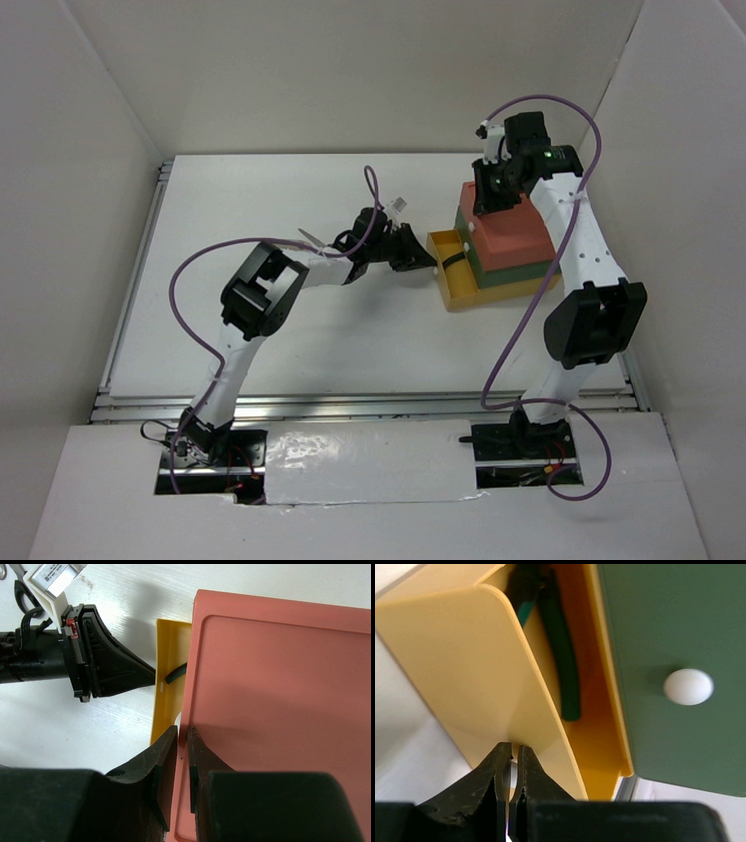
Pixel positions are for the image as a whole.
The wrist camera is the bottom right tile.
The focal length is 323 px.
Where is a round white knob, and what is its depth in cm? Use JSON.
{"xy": [688, 687], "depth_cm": 15.6}
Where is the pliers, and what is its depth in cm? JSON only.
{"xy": [557, 640], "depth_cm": 23.6}
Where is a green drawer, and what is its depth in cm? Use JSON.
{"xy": [673, 614], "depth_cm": 14.2}
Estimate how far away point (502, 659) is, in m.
0.11
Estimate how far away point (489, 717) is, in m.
0.14
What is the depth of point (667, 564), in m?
0.13
